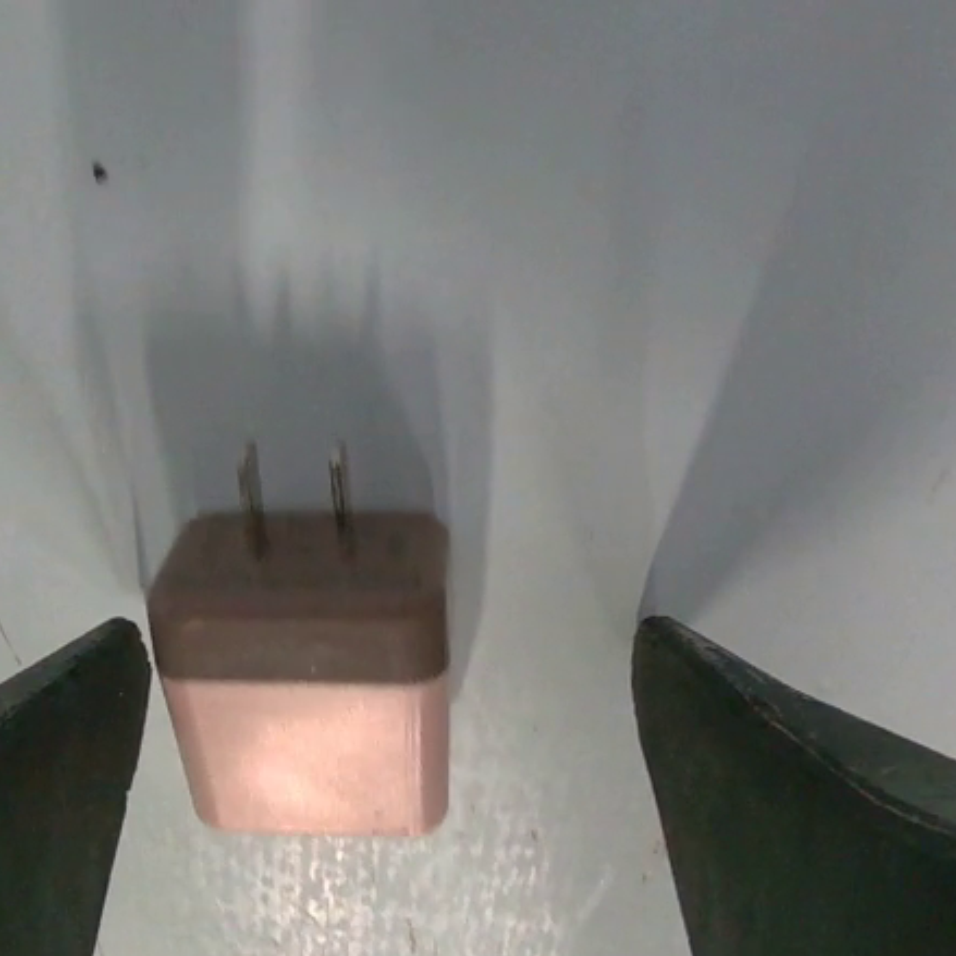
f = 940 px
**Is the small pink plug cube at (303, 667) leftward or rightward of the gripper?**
Left.

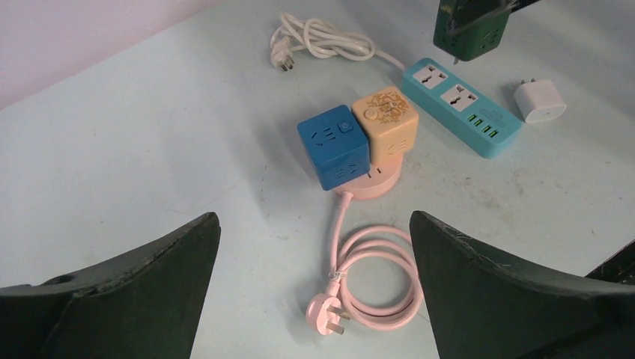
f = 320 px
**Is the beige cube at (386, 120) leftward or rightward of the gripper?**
Right.

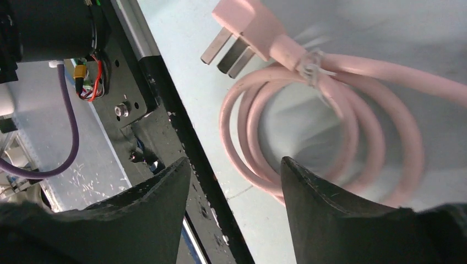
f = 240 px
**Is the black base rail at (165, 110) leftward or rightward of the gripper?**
Left.

